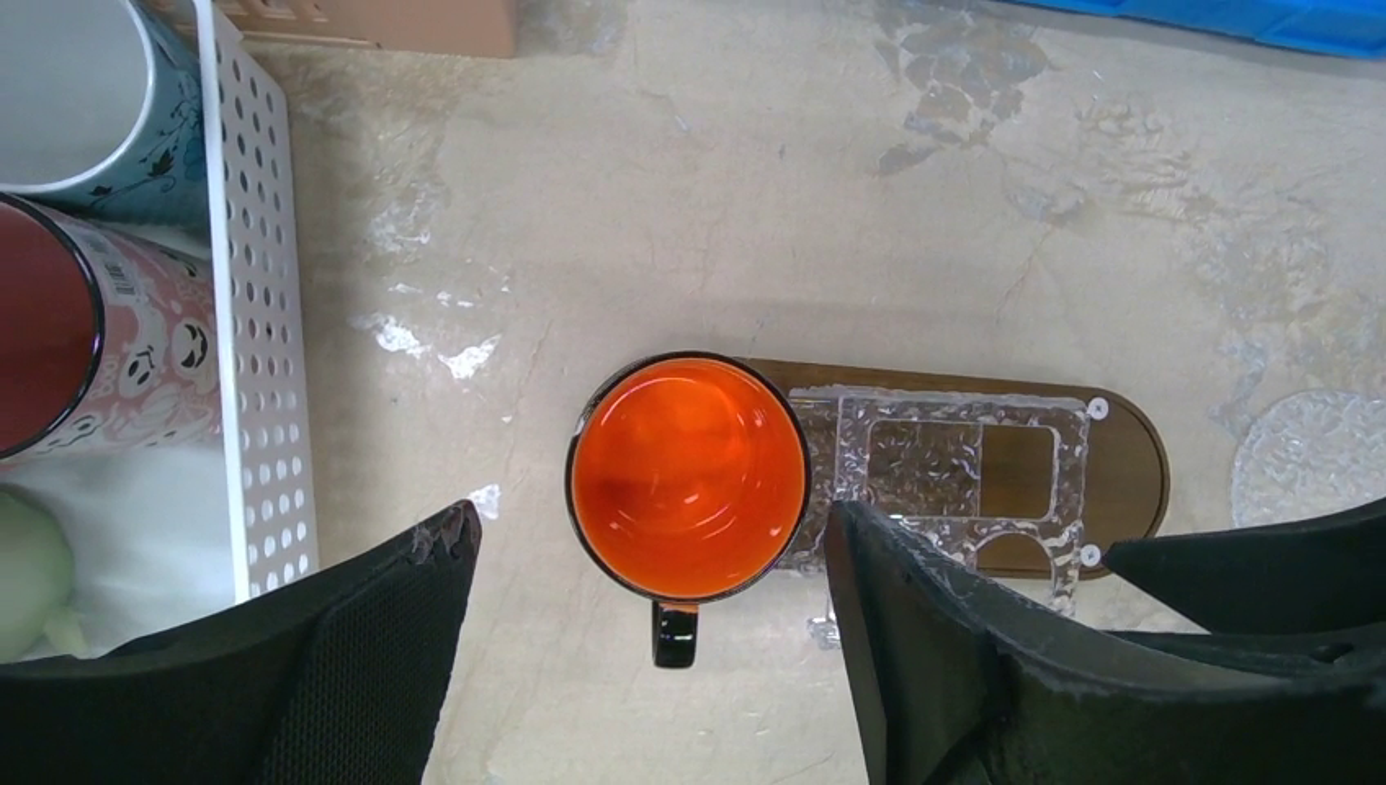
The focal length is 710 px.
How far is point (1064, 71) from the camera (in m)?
0.38
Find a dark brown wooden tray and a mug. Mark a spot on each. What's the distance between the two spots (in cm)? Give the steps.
Dark brown wooden tray: at (1128, 465), depth: about 36.4 cm
Mug: at (690, 483), depth: about 32.9 cm
Gap in the image plane: about 22.8 cm
Depth gap = 36.4 - 32.9 = 3.5 cm
Distance = sqrt(gap in the image plane^2 + depth gap^2) = sqrt(22.8^2 + 3.5^2) = 23.1 cm
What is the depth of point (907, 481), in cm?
36.2
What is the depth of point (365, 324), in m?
0.34
